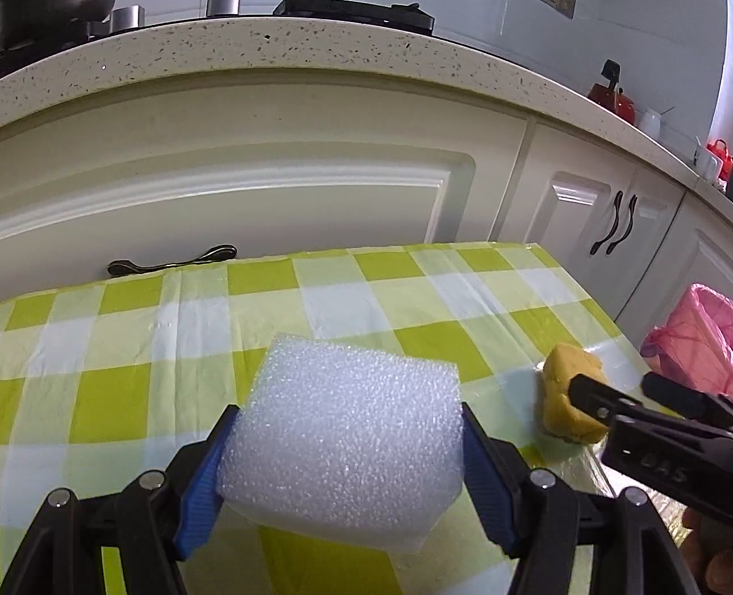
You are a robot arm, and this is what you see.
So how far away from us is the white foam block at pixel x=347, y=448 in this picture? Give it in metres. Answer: Somewhere near 0.09 m.
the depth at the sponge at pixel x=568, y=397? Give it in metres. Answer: It's about 0.17 m away.
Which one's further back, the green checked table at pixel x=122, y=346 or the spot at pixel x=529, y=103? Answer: My answer is the spot at pixel x=529, y=103.
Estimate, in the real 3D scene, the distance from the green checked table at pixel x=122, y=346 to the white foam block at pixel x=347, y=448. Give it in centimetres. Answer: My estimate is 20 cm.
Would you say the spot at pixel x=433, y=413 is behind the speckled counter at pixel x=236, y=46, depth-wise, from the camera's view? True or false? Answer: False.
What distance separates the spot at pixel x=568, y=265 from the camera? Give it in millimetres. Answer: It's about 531 mm away.
